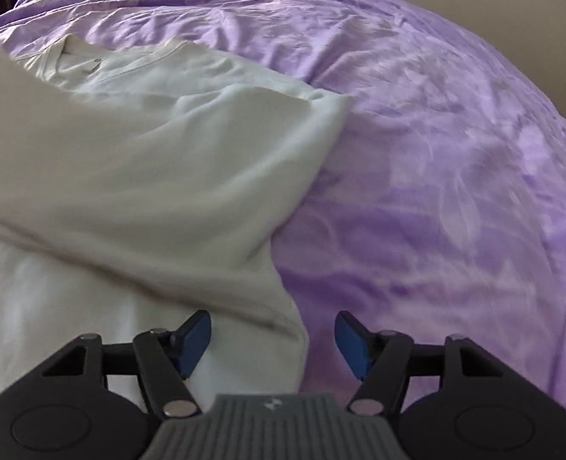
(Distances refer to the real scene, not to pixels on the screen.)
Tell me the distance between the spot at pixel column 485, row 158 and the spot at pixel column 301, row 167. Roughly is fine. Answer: Somewhere around 20 centimeters.
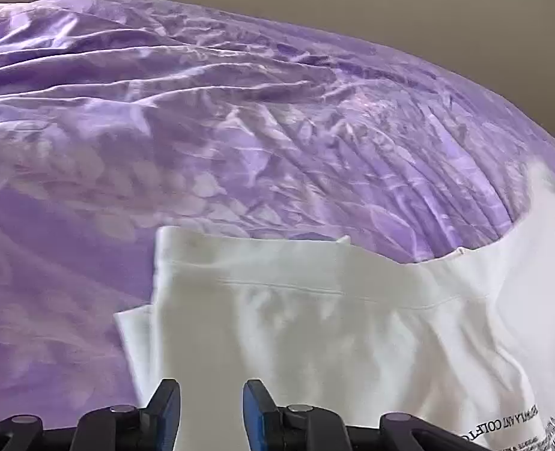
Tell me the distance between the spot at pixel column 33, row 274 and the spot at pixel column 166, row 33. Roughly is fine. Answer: Somewhere around 62 centimeters.
